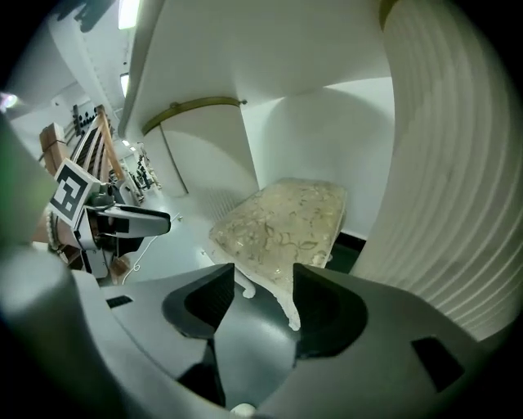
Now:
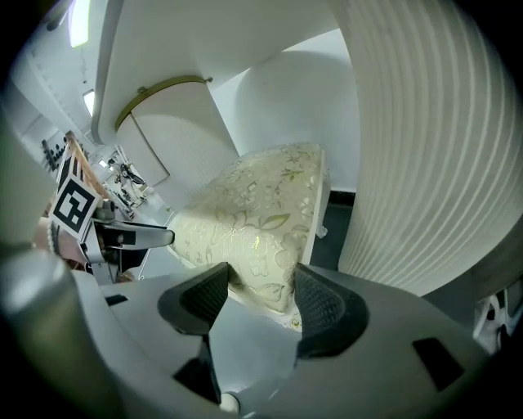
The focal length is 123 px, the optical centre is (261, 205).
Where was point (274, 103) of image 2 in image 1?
[303, 136]
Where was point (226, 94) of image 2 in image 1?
[256, 118]
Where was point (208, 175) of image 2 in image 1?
[225, 200]
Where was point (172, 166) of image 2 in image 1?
[191, 185]
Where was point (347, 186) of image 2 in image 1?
[358, 231]
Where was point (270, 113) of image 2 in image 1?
[297, 145]
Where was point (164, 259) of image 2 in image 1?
[164, 256]
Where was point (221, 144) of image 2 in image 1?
[243, 171]
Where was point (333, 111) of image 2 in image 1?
[359, 158]
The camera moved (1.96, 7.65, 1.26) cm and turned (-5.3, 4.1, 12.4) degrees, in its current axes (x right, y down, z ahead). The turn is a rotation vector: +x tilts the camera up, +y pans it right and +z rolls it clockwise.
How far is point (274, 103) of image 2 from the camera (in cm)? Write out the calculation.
In image 1: (303, 136)
Lens distortion: too large to triangulate
Depth by eye ≈ 45.9 cm
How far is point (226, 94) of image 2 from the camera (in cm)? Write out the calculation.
In image 1: (256, 118)
Lens distortion: too large to triangulate
Depth by eye ≈ 51.0 cm
